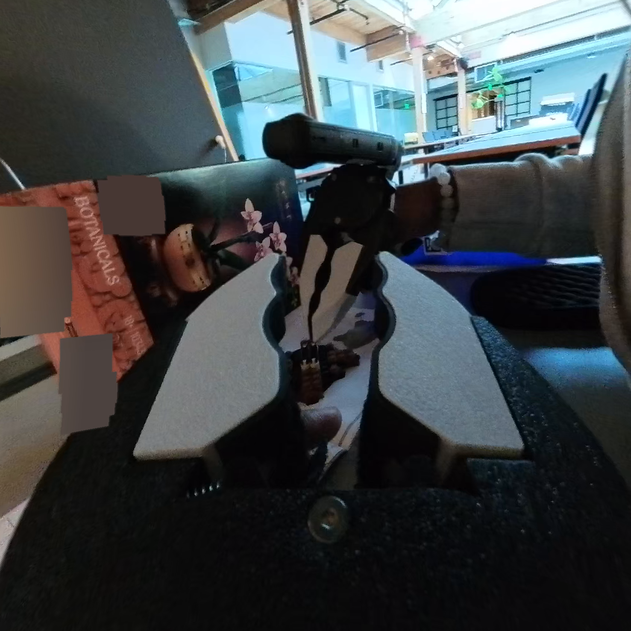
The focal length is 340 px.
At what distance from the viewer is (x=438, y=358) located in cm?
8.1

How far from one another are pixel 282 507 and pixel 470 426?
0.123ft

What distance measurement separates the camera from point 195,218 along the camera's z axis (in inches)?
12.38

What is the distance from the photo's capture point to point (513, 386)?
7.4 centimetres

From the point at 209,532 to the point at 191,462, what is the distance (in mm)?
16

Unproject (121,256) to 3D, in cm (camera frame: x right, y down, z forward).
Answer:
(-15.0, -4.9, 27.0)

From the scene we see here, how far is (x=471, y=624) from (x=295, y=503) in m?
0.025

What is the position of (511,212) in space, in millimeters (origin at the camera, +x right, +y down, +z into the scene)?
(166, -90, 277)

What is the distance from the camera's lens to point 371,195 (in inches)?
10.31

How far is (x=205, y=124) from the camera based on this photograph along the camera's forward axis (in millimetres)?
457

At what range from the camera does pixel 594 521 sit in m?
0.054

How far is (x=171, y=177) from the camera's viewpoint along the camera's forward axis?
0.957ft

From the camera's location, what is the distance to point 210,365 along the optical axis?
8.3 centimetres

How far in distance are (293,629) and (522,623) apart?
1.06 inches

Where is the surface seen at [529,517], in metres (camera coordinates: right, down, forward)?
(0.033, 0.030, 0.055)

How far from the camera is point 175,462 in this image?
0.066m
